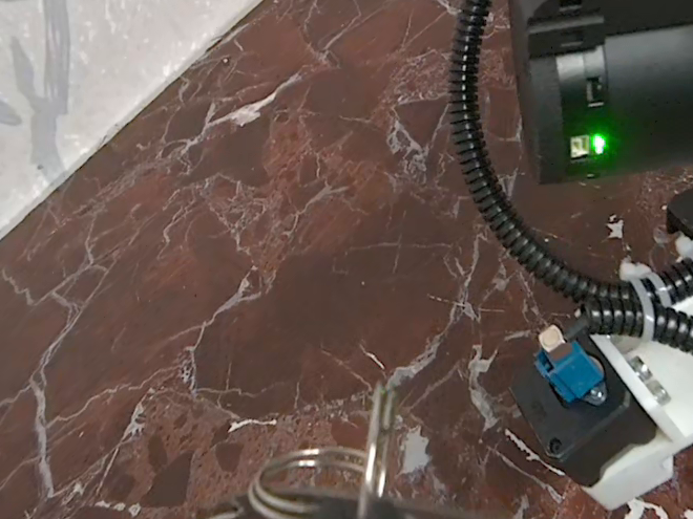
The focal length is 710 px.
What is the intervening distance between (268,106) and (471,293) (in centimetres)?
23.8

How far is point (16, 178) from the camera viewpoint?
58.7cm

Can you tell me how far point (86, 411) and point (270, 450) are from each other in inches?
4.90

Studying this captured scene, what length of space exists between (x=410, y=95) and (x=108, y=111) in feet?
0.922

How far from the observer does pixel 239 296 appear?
449 mm

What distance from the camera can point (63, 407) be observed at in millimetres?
443

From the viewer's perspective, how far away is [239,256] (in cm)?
46.7

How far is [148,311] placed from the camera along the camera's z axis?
0.465 meters

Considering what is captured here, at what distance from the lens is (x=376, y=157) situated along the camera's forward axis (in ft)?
1.572

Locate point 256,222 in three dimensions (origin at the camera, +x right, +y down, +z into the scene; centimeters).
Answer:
(-6.0, -2.6, 48.0)

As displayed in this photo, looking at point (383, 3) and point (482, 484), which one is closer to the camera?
point (482, 484)

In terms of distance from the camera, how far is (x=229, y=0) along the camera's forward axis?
65.3cm

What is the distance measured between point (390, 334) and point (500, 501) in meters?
0.101

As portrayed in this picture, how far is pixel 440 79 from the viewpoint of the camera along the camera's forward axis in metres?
0.504

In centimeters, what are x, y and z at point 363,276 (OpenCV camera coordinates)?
(1.1, 0.7, 42.7)

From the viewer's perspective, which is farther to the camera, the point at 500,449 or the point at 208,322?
the point at 208,322

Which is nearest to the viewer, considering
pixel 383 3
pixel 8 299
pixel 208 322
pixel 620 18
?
pixel 620 18

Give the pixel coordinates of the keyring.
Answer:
(307, 477)
